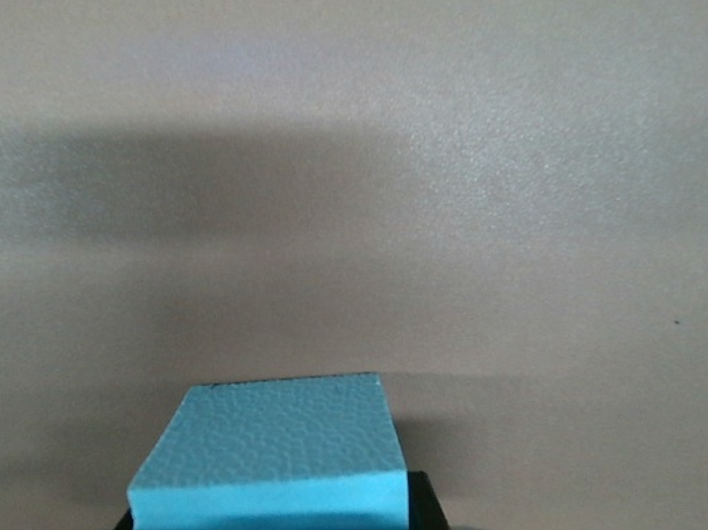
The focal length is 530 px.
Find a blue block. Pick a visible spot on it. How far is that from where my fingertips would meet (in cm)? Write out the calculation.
Where the fingertips would meet: pixel (290, 489), depth ≈ 16.4 cm
Blue block: pixel (269, 500), depth ≈ 10.9 cm
Ahead = object depth − fingertip depth = 10.9 − 16.4 = -5.5 cm
Right of the fingertips ≈ -0.1 cm
Down from the fingertips ≈ -1.8 cm
Straight-line distance = √(ahead² + right² + down²) = √((-5.5)² + (-0.1)² + (-1.8)²) = 5.8 cm
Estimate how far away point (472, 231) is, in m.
0.155
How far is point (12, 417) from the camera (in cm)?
16.8
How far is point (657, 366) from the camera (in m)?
0.164
